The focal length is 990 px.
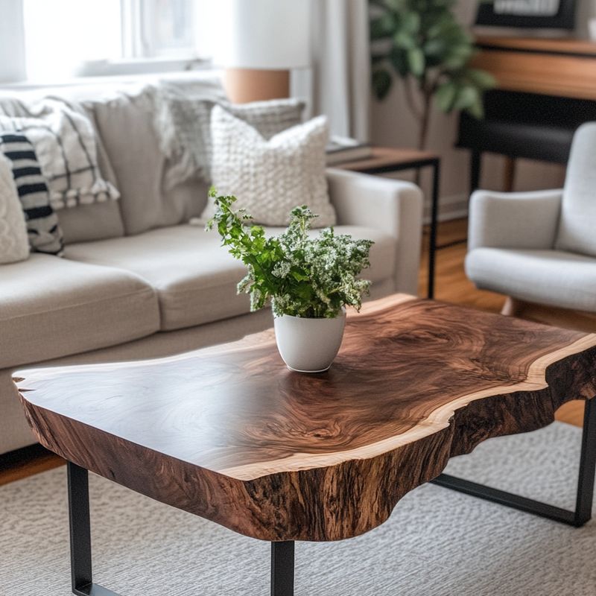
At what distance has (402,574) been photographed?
202 centimetres

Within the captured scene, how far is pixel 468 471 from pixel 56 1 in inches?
97.6

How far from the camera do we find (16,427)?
240cm

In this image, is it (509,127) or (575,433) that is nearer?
(575,433)

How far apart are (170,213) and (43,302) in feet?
3.34

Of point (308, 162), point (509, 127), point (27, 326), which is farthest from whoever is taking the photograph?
point (509, 127)

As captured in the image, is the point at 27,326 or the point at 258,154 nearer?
the point at 27,326

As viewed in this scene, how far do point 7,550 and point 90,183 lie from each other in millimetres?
1320

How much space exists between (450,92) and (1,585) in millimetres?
3423

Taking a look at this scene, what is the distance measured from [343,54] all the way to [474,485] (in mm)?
2685

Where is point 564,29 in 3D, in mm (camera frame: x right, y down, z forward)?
(1398, -1410, 5172)

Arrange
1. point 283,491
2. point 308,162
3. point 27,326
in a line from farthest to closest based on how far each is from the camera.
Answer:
point 308,162
point 27,326
point 283,491

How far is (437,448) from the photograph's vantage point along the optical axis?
164 centimetres

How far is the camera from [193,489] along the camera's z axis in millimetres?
1503

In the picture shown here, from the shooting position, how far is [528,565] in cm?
207

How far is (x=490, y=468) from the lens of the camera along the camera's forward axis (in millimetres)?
2545

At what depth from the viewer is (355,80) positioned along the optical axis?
4.65 meters

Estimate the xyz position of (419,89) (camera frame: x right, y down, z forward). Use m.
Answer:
(0.60, -1.04, 4.89)

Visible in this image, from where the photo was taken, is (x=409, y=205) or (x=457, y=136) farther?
(x=457, y=136)

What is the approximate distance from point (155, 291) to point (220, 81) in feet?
4.59

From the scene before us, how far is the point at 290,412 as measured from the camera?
1.71 m

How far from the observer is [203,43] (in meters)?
4.42

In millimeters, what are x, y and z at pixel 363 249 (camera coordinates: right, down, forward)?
(125, -92, 1896)
